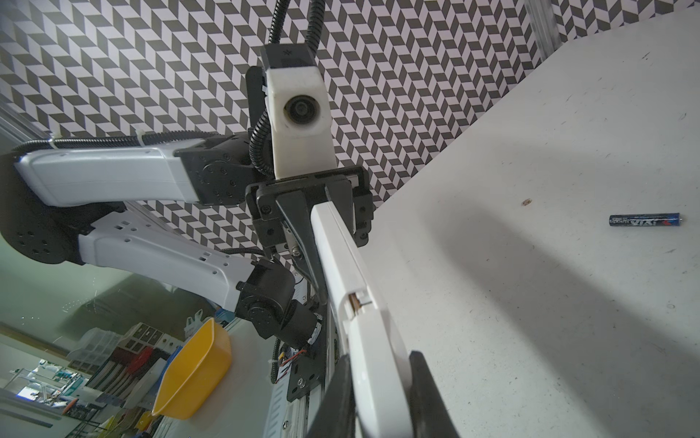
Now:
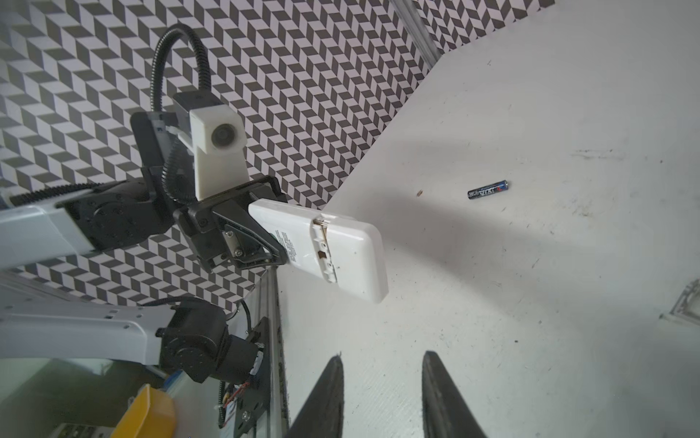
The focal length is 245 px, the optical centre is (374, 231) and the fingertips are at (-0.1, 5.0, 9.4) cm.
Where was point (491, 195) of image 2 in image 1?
[649, 227]
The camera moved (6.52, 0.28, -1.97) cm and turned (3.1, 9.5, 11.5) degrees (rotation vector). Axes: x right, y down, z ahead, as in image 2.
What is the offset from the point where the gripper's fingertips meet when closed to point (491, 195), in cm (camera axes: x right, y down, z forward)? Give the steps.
Same point in image 1: (649, 227)
Lens distortion: small
With the camera's turn undone = (649, 227) rotated by (-3.1, -9.5, -11.5) degrees = (566, 197)
Shift in x = 566 - 491 = 75 px
Pixels from centre = 566 - 374 = 192 px
Depth = (focal length × move right - pixels from centre × move ahead) / shift = (245 × 6.52 - 192 × (-1.97)) / 75 = (1597.4 - (-378.24)) / 75 = 1975.64 / 75 = 26.3 cm
Right of the camera ≈ 12.5 cm
Down from the camera ≈ -3.7 cm
From the fingertips = (right, down, depth) - fingertips = (12.5, -3.7, 26.3) - (-0.1, 5.0, 9.4) = (12.6, -8.7, 16.9) cm
If I closed now, would that point be between the fingertips? no
